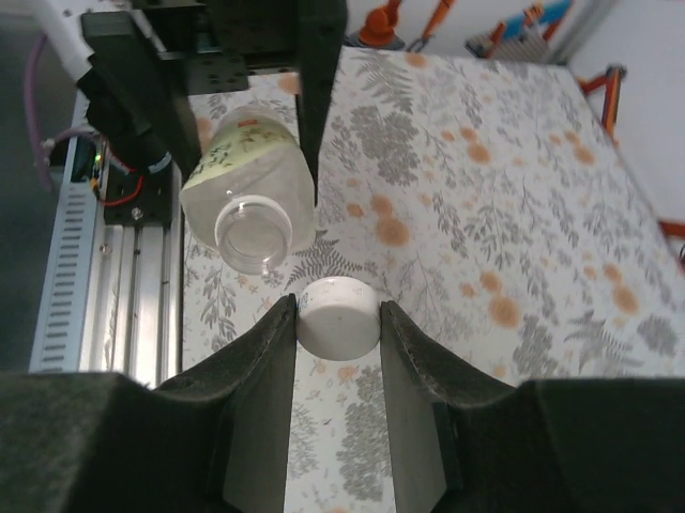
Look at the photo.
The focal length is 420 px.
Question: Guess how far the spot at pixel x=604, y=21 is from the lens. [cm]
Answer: 78.3 cm

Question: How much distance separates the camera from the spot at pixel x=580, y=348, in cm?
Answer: 52.5 cm

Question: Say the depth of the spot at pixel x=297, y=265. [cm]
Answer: 49.6 cm

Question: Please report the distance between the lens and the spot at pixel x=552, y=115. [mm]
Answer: 741 mm

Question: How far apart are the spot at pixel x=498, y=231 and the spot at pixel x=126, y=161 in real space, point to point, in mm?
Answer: 481 mm

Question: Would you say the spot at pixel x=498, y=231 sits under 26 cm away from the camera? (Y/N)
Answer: N

